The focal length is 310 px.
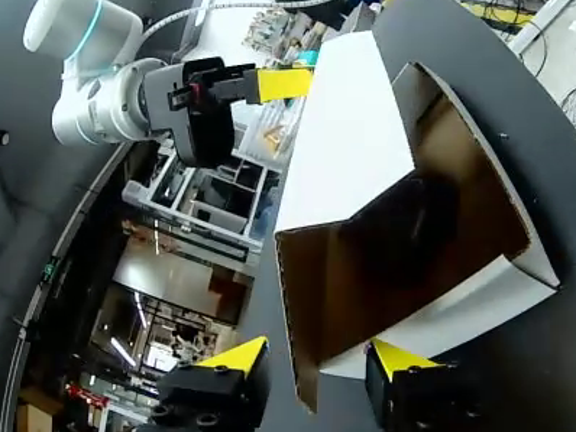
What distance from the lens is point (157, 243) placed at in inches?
135.67

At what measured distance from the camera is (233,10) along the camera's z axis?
14.103ft

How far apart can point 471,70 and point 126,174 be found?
4749mm

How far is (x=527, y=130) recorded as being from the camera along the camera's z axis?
0.120 metres

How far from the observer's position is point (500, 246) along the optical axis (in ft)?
0.411

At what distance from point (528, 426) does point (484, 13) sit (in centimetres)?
201.6

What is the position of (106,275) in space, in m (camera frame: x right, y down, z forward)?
(-2.965, 0.905, 4.261)

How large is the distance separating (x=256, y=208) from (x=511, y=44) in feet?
10.373

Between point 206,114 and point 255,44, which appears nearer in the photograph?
point 206,114

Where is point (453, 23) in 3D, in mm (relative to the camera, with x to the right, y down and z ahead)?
(156, -195, 226)

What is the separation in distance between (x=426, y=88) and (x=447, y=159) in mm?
83

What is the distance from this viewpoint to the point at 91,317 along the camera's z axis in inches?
153.65

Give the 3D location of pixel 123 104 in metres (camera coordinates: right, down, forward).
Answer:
(-0.178, -0.120, 0.279)

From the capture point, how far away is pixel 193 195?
3.524 meters

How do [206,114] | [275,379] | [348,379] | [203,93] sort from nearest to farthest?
1. [348,379]
2. [203,93]
3. [206,114]
4. [275,379]

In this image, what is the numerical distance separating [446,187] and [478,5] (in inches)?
79.69

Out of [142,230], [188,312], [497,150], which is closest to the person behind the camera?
[497,150]

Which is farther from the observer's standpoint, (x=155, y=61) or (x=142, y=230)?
(x=142, y=230)

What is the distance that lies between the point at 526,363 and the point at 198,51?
5.965 meters

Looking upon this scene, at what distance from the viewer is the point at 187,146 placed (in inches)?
10.97

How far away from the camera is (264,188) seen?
393.3 centimetres

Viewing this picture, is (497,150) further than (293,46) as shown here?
No

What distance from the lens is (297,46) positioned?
4.482m
